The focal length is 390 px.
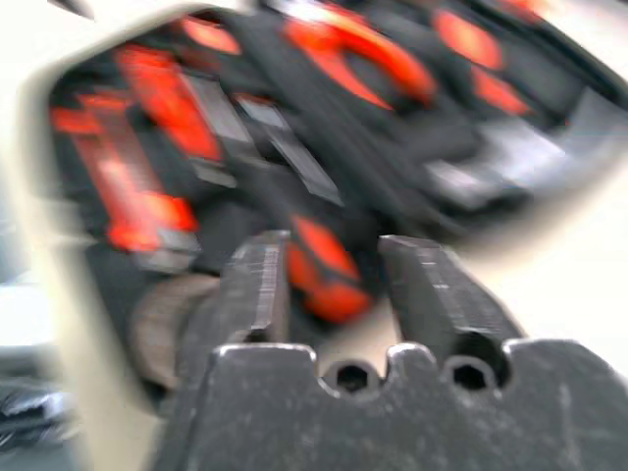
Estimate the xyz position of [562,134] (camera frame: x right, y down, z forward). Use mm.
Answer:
(130, -49, 202)

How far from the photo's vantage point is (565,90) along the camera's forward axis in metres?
0.211

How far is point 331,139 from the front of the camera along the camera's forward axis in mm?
196

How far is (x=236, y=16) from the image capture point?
24.6cm

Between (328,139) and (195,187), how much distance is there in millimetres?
72

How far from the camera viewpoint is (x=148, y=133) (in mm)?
219

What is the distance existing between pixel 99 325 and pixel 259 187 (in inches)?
3.90

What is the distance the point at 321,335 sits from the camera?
172 millimetres

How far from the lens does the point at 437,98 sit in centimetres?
21.1

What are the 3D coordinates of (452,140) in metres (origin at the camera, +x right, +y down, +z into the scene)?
(0.072, -0.045, 0.200)

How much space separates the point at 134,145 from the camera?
0.216 metres

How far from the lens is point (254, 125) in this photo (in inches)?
8.31

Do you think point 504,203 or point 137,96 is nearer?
point 504,203

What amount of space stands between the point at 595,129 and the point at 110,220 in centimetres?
25.5

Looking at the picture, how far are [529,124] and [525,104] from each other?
1.2cm

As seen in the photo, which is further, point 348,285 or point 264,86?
point 264,86

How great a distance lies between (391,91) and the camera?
0.216 metres

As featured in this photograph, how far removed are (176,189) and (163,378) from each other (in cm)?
9.2

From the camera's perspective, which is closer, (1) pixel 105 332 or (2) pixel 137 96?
(1) pixel 105 332

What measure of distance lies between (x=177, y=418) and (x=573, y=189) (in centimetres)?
20.7

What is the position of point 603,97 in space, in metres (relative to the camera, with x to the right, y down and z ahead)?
(0.158, -0.071, 0.212)
